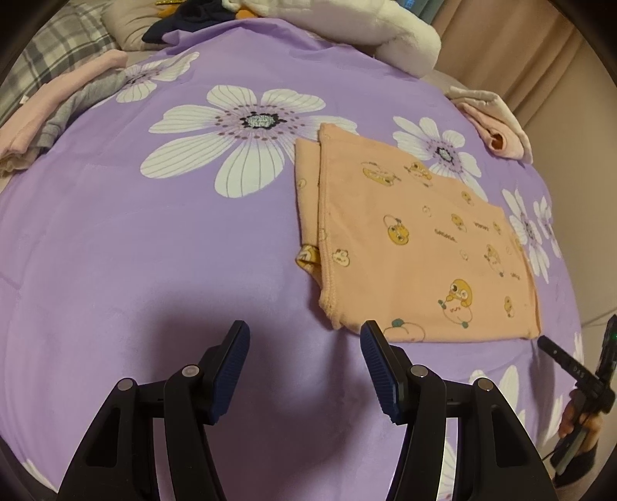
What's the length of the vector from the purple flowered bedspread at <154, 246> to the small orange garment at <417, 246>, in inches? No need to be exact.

8

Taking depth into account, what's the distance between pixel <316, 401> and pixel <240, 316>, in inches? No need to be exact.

3

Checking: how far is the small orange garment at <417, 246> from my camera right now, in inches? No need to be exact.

7

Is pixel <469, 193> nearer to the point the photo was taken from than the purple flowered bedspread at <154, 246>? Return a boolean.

False

